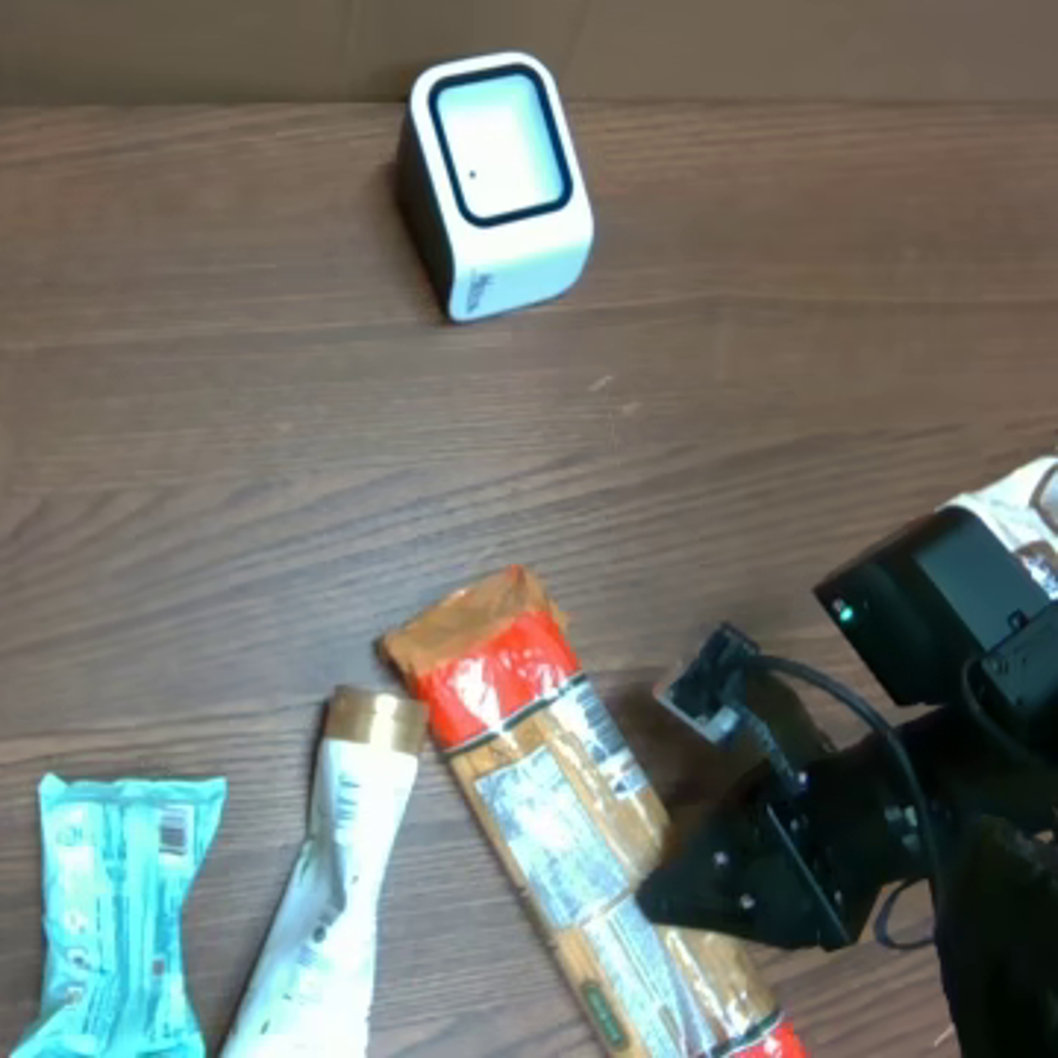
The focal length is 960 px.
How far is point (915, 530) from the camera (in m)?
0.365
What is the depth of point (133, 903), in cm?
43.3
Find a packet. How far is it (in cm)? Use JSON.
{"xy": [562, 839], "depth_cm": 46.8}
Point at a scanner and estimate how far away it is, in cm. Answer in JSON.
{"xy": [501, 180], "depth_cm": 53.1}
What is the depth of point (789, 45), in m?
0.635
